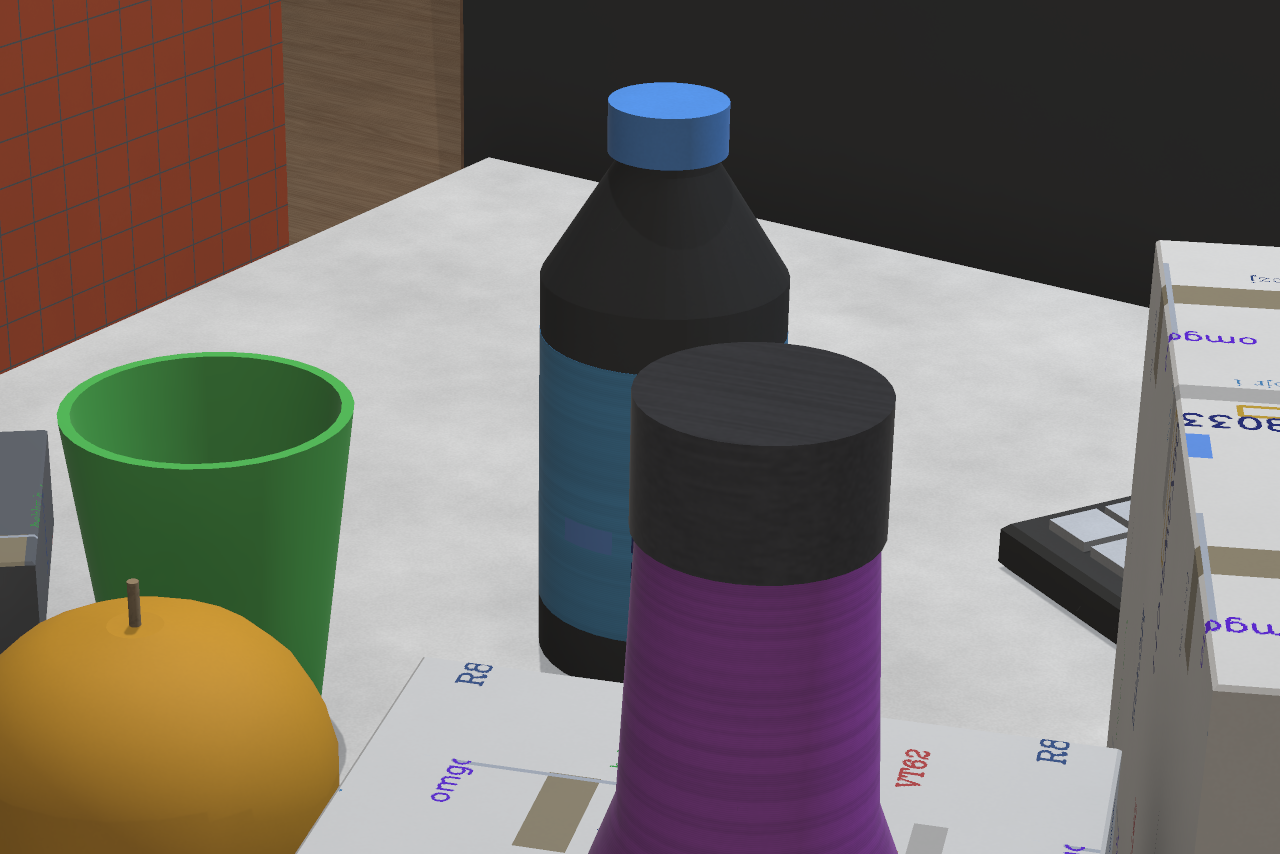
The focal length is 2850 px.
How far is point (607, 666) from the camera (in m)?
0.73
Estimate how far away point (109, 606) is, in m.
0.60
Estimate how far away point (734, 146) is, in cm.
105.6
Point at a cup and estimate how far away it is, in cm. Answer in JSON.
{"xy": [215, 512], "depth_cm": 65.6}
